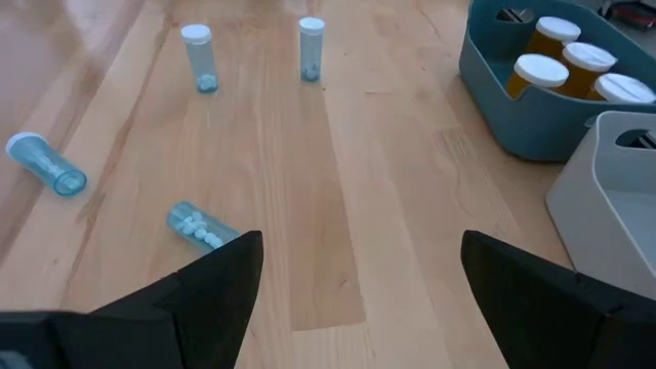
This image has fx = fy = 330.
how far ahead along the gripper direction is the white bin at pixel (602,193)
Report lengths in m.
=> About 0.11 metres, forward only.
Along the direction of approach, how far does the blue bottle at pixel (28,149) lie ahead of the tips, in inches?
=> Around 6 inches to go.
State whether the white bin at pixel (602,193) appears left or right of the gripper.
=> Right.
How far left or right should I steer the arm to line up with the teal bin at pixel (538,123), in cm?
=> 17 centimetres right, roughly.
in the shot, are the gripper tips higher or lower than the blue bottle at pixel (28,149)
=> In the shot, the gripper tips appear lower than the blue bottle at pixel (28,149).
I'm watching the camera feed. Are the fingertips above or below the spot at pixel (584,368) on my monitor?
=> In the 2D image, the fingertips are above the spot at pixel (584,368).
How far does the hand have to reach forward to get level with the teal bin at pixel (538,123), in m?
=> It's 0.19 metres.
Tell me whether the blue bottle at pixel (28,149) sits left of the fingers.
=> Yes
